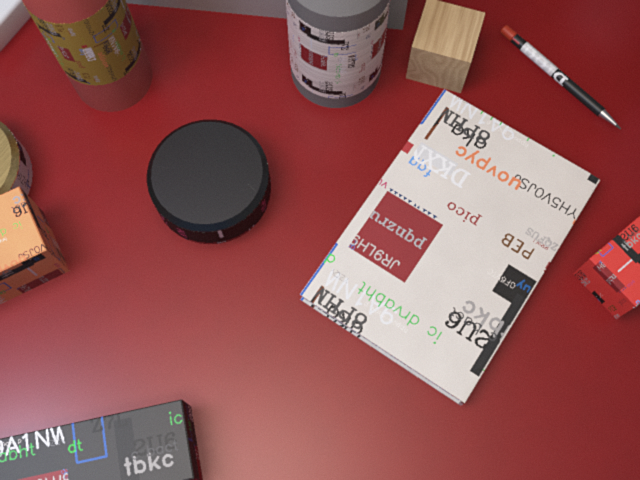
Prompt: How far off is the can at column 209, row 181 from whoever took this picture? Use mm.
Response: 536

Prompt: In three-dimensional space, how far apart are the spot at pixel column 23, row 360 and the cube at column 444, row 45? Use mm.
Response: 368

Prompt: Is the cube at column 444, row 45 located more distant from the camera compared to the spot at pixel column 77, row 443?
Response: Yes

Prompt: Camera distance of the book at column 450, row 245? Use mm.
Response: 541

